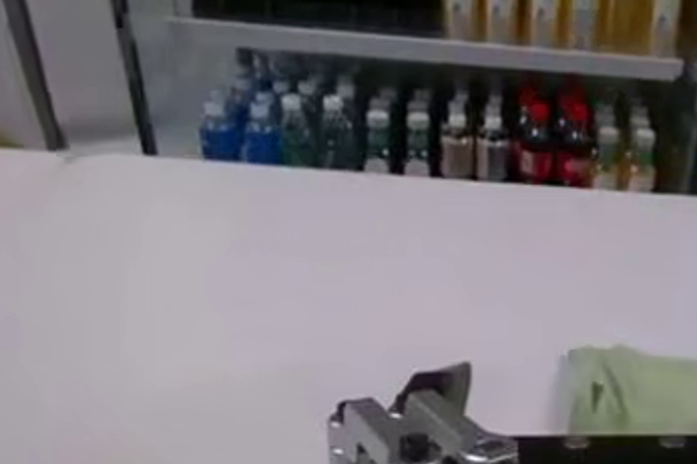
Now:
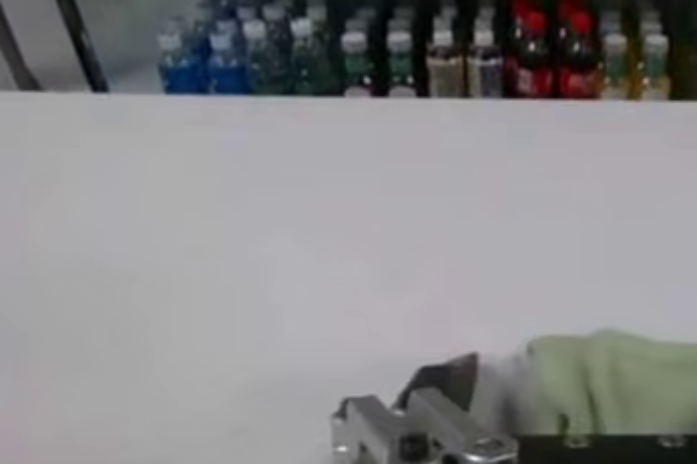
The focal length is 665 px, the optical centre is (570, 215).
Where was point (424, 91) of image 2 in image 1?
[437, 165]
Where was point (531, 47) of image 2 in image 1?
[534, 132]
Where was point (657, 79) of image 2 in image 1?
[644, 167]
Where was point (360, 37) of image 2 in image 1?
[383, 114]
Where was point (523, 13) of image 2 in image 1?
[528, 102]
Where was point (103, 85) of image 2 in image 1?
[151, 143]
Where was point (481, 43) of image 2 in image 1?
[490, 126]
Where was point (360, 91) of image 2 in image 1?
[379, 163]
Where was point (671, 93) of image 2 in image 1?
[656, 180]
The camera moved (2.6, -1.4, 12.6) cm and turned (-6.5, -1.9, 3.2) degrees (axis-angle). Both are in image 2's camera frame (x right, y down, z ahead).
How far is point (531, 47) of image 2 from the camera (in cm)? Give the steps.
Match in image 1: (534, 132)
Lens distortion: small
Corrected for the turn = (534, 132) rotated by (6.5, 1.9, -3.2) degrees = (549, 56)
Shift in x = 549 - 531 = 18 px
Pixels from centre = 549 - 570 = -21 px
Depth = (focal length * move right - pixels from centre * move ahead) / shift = (665 * 2.6 - (-21) * 12.6) / 18 = (1729 - (-264.6)) / 18 = 1993.6 / 18 = 110.8 cm
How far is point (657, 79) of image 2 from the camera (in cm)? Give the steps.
Match in image 1: (644, 167)
Lens distortion: small
Corrected for the turn = (644, 167) rotated by (6.5, 1.9, -3.2) degrees = (663, 85)
Shift in x = 663 - 657 = 6 px, too small to triangulate
Estimated depth: about 115.2 cm
